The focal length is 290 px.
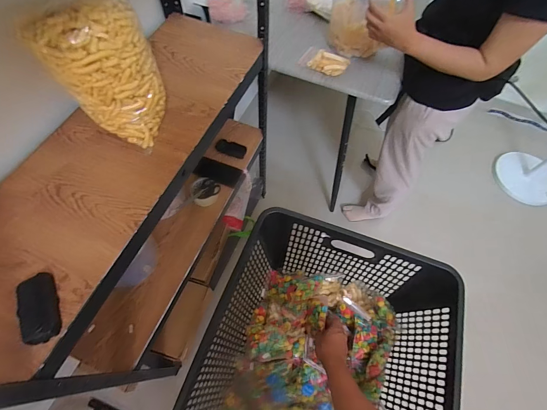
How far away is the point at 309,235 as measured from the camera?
662 millimetres

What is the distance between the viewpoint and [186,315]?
40.99 inches

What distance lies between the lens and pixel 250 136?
1.07m

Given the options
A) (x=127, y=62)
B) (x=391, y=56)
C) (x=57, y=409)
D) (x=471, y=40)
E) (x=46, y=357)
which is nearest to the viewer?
(x=46, y=357)

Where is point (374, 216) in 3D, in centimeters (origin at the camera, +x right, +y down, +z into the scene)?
(47.2, 5.3, 136.5)

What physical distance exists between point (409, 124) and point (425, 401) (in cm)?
70.4

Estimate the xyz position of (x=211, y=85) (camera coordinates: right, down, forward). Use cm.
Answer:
(-15.4, -29.6, 71.9)

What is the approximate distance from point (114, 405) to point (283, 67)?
1.29 meters

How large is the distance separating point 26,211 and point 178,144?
310 mm

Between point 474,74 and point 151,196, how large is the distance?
76.6 centimetres

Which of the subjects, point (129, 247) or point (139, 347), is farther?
point (139, 347)

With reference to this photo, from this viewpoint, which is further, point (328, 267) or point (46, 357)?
point (328, 267)

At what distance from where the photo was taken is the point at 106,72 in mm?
499

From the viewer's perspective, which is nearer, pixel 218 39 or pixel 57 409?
pixel 218 39

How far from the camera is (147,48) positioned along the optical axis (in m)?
0.54

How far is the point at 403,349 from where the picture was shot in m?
0.66

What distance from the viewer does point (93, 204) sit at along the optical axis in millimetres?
567

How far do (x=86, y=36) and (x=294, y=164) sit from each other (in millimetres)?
1194

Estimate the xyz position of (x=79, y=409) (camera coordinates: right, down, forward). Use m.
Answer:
(-0.681, 0.716, 1.020)

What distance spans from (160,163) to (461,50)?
72.0 centimetres

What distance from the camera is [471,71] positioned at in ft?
2.22

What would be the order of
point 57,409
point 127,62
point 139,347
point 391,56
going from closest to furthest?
point 127,62 < point 139,347 < point 391,56 < point 57,409

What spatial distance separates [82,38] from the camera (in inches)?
17.55
